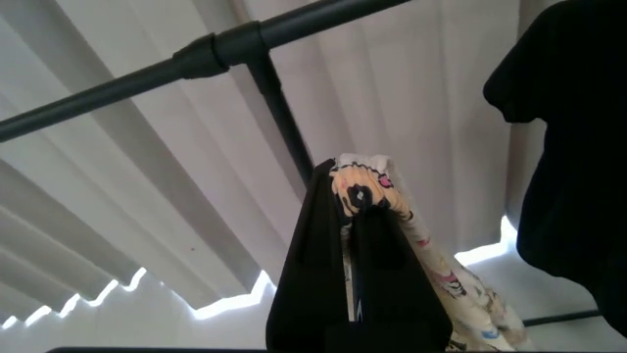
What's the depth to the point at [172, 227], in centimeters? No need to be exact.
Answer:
Close to 109 centimeters.
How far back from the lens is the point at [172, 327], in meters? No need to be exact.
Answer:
1.37 meters or so.
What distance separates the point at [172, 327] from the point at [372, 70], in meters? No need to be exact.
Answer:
The distance is about 1.33 meters.
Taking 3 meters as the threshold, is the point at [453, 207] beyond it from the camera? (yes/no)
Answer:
no
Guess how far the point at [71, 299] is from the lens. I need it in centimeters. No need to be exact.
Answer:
Roughly 164 centimeters from the viewpoint.
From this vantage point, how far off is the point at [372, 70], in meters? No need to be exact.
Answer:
Around 0.70 meters.
